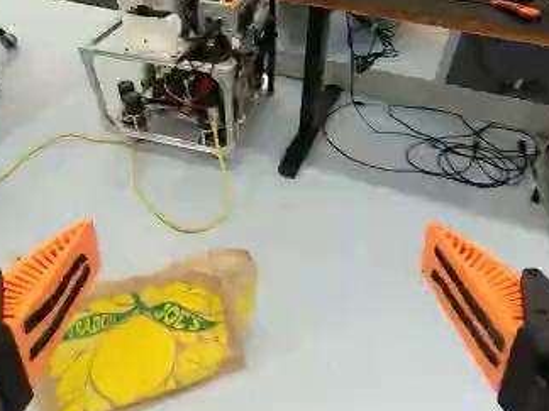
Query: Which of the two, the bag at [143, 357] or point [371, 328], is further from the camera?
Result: point [371, 328]
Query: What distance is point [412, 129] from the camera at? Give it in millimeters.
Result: 1544 mm
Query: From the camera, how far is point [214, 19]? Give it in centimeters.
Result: 115.4 cm
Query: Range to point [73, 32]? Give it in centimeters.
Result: 203.6 cm
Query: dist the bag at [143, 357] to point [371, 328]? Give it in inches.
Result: 21.0 in
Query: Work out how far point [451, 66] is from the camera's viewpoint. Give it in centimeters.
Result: 147.1 cm
